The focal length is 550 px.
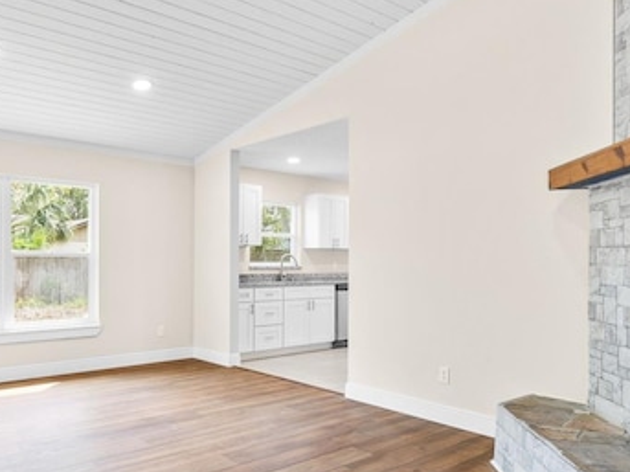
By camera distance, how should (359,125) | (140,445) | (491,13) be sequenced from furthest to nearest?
(359,125) > (491,13) > (140,445)

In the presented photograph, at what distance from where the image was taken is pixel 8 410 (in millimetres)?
3940

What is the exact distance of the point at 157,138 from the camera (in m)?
5.69

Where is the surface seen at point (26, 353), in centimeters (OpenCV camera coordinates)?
(-284, 115, 507)

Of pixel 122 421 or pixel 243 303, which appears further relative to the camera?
pixel 243 303

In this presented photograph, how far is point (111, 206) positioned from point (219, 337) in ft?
6.10

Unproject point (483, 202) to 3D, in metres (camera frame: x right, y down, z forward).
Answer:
(1.10, -0.21, 3.84)

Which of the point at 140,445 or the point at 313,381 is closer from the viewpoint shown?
the point at 140,445

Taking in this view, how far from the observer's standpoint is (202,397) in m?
4.52

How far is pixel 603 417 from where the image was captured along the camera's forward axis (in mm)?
3000

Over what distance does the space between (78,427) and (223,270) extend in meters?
2.66

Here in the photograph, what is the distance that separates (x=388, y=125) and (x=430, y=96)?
1.30ft

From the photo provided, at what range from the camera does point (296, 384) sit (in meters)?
5.10

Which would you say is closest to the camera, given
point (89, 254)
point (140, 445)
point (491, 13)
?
point (140, 445)

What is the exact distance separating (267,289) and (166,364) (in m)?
1.47

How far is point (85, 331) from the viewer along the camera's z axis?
18.0ft

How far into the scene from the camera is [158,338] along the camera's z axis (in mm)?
6102

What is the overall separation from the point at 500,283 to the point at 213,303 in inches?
133

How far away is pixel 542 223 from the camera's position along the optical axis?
3546 mm

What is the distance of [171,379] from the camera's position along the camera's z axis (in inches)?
204

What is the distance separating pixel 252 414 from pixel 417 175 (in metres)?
2.17

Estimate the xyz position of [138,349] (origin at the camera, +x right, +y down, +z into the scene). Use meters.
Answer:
(-1.98, 1.28, 5.92)

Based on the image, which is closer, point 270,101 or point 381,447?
point 381,447
